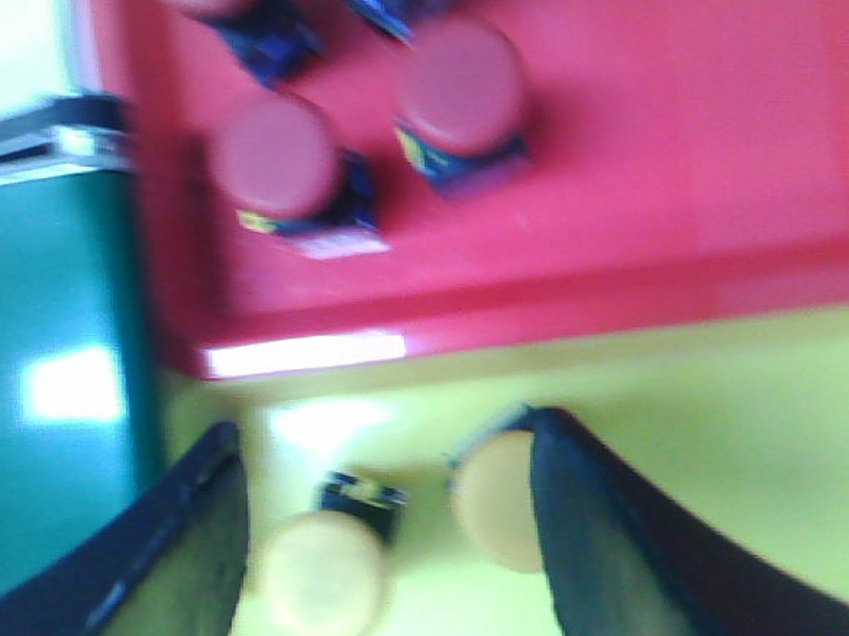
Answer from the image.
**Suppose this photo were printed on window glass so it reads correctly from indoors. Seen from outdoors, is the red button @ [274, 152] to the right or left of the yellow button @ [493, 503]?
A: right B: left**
A

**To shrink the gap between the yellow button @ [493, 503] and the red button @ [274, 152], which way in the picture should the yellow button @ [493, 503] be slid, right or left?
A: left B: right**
A

